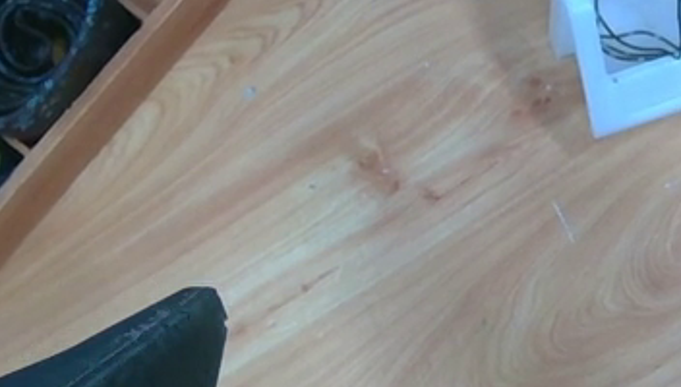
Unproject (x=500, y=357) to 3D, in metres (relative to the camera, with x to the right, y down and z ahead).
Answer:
(0.076, 0.077, 0.387)

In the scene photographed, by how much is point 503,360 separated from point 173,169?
19.5cm

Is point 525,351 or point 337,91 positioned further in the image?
point 337,91

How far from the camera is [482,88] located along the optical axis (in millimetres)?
421

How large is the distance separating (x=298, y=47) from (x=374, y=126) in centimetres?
6.1

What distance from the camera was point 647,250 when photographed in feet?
1.258

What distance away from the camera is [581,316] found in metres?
0.383

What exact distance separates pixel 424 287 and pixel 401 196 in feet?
0.155

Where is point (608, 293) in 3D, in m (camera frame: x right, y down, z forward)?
(0.127, 0.047, 0.383)

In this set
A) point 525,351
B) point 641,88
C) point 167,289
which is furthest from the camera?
point 167,289

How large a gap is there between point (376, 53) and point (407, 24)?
0.022 meters

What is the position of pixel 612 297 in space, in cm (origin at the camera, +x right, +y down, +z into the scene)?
(12.9, 4.9, 38.2)

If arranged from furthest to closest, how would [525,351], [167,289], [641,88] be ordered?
[167,289], [525,351], [641,88]

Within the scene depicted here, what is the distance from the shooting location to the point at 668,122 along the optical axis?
1.299 feet

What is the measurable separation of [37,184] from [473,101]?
0.702ft

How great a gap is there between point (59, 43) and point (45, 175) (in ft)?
0.214

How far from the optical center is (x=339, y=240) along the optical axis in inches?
16.46

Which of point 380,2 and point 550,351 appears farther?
point 380,2

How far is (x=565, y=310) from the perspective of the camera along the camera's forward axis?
0.385 m

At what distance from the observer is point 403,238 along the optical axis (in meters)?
0.411

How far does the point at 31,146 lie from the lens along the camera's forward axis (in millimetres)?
413

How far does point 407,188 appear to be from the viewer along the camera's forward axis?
1.368 feet
